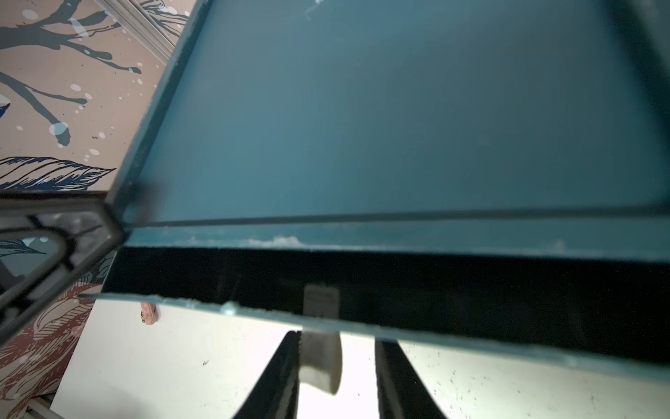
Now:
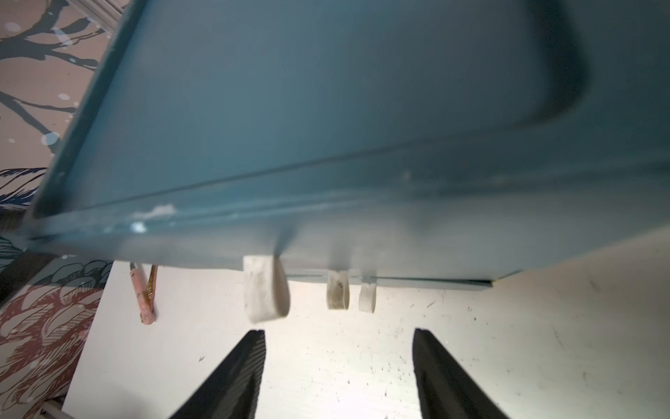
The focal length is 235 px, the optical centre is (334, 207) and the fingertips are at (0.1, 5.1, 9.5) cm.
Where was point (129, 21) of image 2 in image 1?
[191, 37]
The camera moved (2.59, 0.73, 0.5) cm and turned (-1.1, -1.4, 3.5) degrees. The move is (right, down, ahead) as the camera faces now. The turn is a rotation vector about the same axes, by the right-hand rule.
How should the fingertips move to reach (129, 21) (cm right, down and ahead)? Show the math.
In image 1: (191, 37)
Lens distortion: small
Without the rotation = (191, 37) rotated by (1.1, 1.4, -3.5) degrees = (187, 42)
Parallax in x = 187 − 129 = 58 px
Pixels from centre = 187 − 334 = -147 px
Depth = (focal length × move right − pixels from centre × move ahead) ÷ parallax = (235 × 2.59 − (-147) × 0.5) ÷ 58 = (608.65 − (-73.5)) ÷ 58 = 682.15 ÷ 58 = 11.8 cm
Right of the camera ≈ -10.3 cm
Down from the camera ≈ -8.7 cm
Offset = (right, down, depth) − fingertips = (-10.3, -8.7, 11.8) − (0.1, 5.1, 9.5) = (-10.4, -13.8, 2.3) cm
Would closing now pinch that exact spot? no
